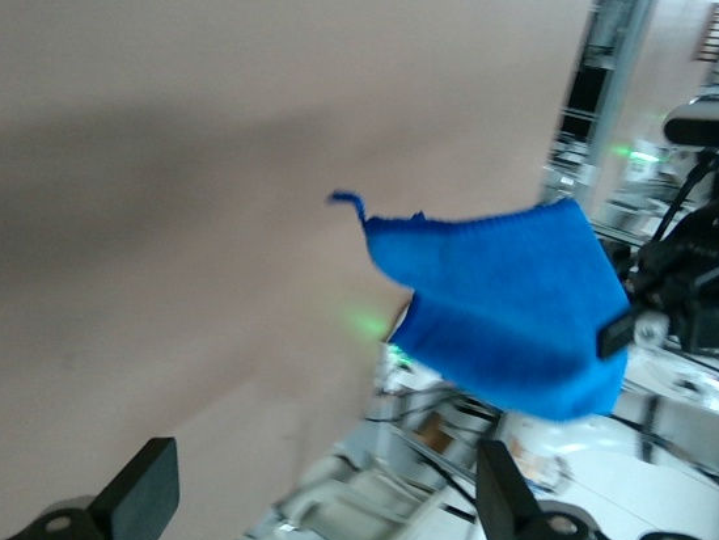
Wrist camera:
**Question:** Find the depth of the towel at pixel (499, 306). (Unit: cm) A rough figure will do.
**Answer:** 29 centimetres

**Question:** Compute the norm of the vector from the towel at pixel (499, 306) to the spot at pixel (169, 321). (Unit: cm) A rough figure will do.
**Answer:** 43 centimetres

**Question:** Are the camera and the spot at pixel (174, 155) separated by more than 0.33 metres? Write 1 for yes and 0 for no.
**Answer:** 1

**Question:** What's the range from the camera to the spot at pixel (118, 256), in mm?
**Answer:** 507 millimetres

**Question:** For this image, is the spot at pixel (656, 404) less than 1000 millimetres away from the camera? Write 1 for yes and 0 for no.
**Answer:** 1

